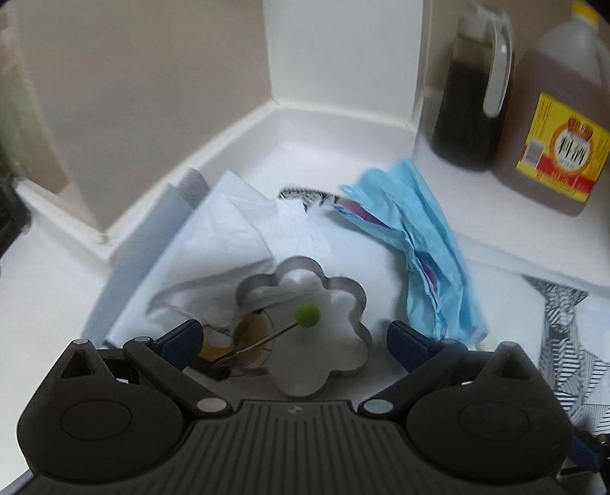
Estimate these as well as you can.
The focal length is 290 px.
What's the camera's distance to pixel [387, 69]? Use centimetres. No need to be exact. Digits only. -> 20
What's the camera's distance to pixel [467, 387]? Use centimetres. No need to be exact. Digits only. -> 6
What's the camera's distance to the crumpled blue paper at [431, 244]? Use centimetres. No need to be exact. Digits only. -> 15
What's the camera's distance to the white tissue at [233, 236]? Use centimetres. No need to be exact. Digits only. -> 16
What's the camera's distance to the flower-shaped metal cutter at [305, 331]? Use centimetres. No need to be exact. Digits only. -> 16
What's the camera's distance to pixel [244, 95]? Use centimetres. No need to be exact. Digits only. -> 22
